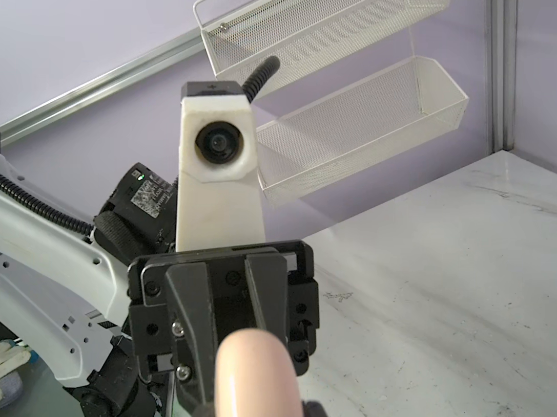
In camera coordinates, point (6, 305) has a depth of 338 mm.
Point (81, 54) lies at roughly 537 mm from the camera.
From point (234, 171) to point (512, 228) it is 549 mm.
From the lens, point (512, 228) is about 554 mm away.
The z-distance from the camera to point (369, 37) is 485 mm.
